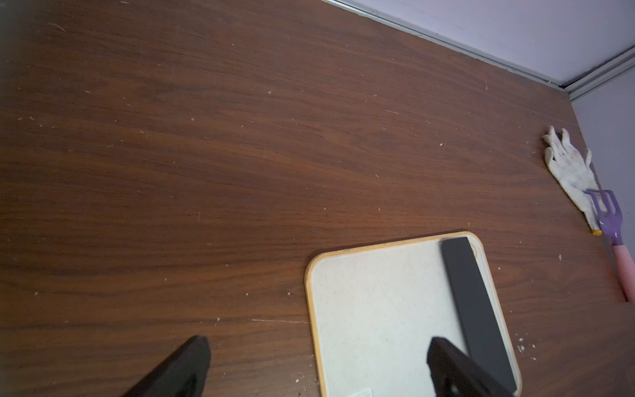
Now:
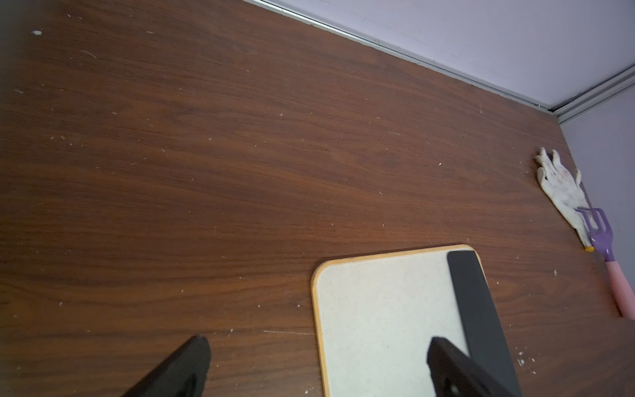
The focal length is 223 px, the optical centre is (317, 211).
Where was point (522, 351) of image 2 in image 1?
[522, 337]
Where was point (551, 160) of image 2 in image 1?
[560, 139]
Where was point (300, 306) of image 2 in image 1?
[290, 293]
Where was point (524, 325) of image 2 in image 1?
[526, 311]
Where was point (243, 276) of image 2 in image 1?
[230, 263]
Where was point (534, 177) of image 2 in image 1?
[542, 158]
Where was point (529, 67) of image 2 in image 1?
[540, 39]
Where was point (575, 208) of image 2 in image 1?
[584, 190]
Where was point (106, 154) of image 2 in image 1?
[80, 136]
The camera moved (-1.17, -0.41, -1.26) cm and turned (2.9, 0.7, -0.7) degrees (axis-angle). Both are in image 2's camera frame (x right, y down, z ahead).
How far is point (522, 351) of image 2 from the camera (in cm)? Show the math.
Same point in image 1: (522, 337)
Lens distortion: small, but non-square pixels can throw off triangulation
Depth ≈ 29.7 cm
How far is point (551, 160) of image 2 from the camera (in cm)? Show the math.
Same point in image 1: (560, 139)
Lens distortion: small
Corrected for the turn = (560, 139) rotated by (-2.9, -0.7, 0.7) degrees = (551, 155)
Parallax in y = 155 − 160 = -5 px, too small to triangulate
Depth ≈ 46.7 cm
